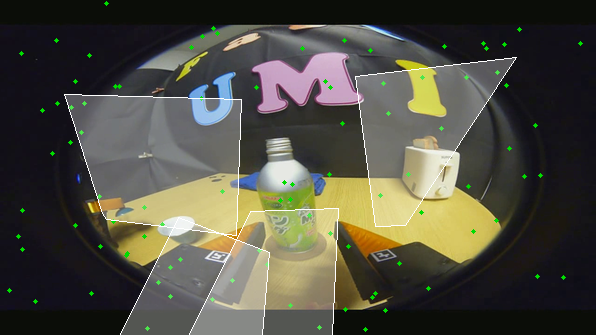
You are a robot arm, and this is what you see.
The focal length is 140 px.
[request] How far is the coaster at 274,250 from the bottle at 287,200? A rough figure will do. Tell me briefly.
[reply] 0.11 meters or so.
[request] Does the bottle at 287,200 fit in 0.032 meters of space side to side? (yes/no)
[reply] no
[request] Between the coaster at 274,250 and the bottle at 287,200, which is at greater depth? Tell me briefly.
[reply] The coaster is deeper.
